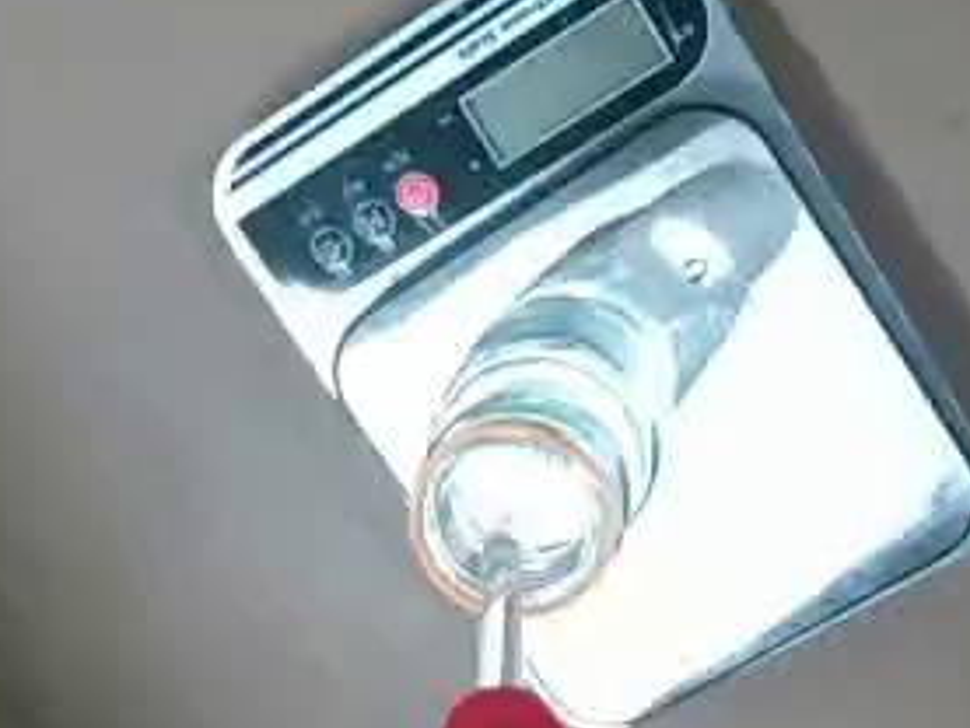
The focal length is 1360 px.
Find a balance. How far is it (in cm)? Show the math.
Position in the image: (579, 117)
Edges: (413, 18), (790, 645)
Size in the image = sqrt((790 - 413)^2 + (645 - 18)^2) = 732 px
True size: about 20.4 cm
Distance = focal length * true size / size in the image = 1360 * 20.4 / 732 = 37.9 cm
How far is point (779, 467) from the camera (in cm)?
36.6
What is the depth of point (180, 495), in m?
0.420
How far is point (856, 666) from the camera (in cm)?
41.4
